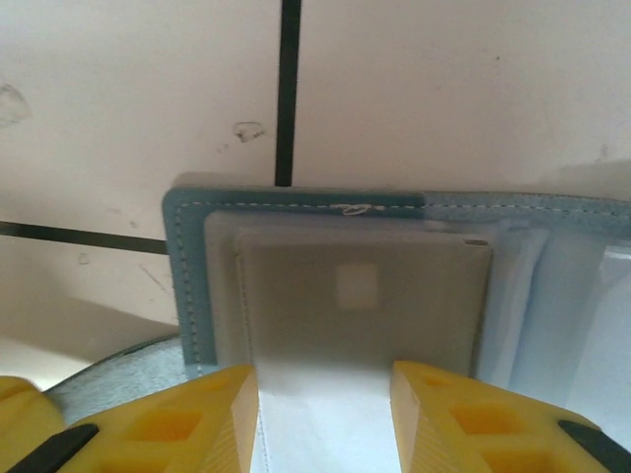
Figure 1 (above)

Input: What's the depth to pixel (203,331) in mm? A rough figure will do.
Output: 100 millimeters
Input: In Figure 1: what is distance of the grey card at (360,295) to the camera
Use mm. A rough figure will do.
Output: 87 millimeters
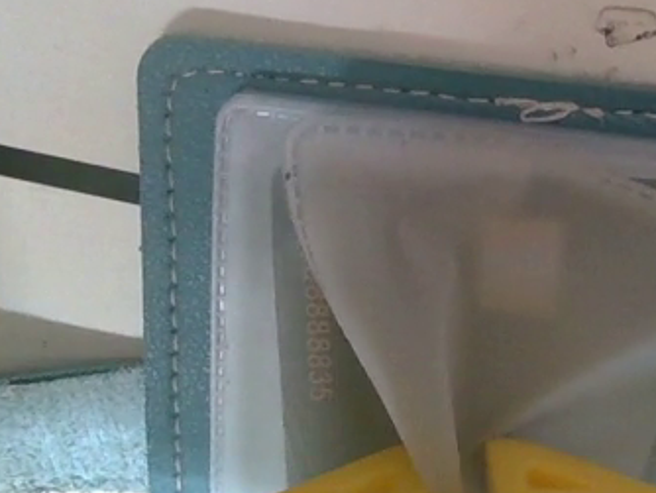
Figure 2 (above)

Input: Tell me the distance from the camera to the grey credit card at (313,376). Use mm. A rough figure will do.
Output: 93 millimeters
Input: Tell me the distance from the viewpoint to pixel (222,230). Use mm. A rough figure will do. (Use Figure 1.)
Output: 87 millimeters
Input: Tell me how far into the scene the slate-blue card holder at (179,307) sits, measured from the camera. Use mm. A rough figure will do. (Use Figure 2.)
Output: 96 millimeters
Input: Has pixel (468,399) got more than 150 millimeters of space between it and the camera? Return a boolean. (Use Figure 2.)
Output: False
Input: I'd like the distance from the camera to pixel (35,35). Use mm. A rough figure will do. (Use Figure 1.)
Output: 80 millimeters
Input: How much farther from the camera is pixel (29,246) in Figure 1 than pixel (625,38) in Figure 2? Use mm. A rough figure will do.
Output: 25 millimeters
